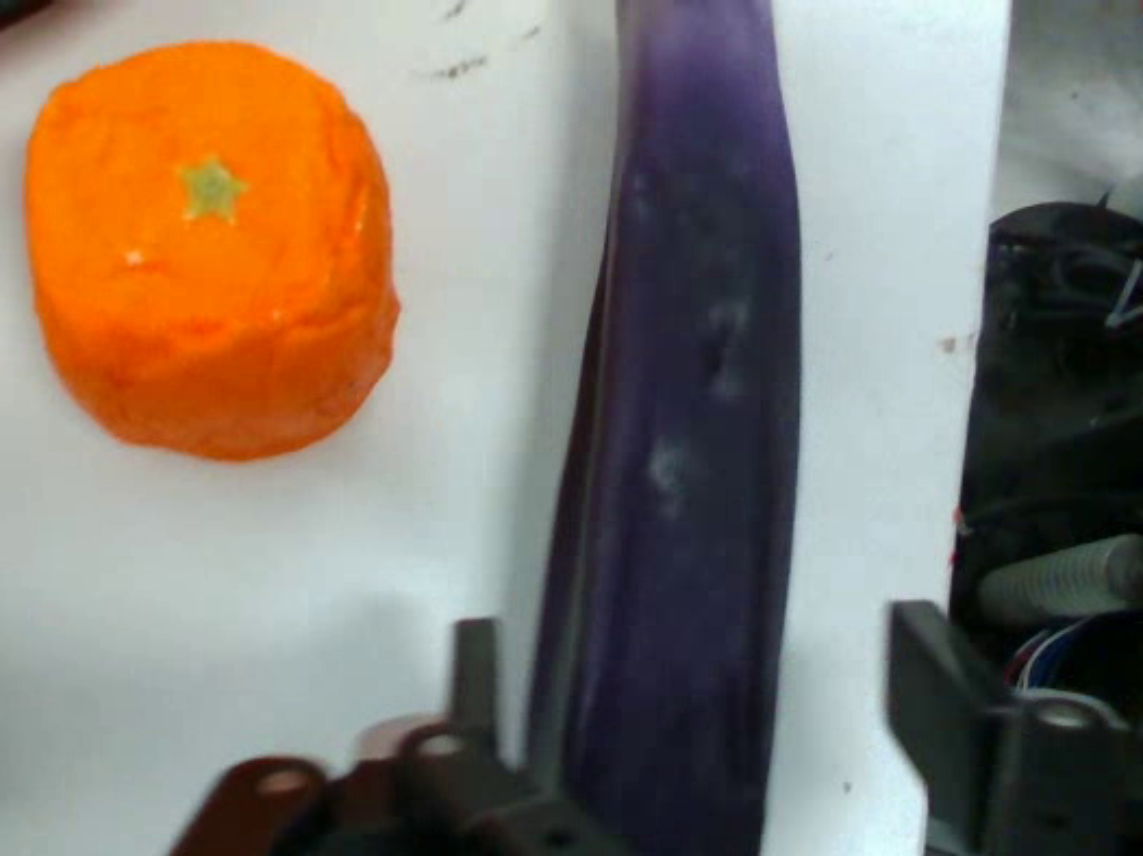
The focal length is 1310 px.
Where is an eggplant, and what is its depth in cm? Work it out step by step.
Pixel: (692, 435)
Opposite edges: (574, 424), (797, 446)
Apparent span = √((797 − 574)² + (446 − 424)²) = 224 px
Real span ≈ 3.8 cm
Depth = focal length × real span / apparent span = 1310 × 3.8 / 224 = 22.2 cm
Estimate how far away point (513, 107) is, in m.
0.242
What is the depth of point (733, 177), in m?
0.225
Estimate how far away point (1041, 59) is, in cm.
86.3
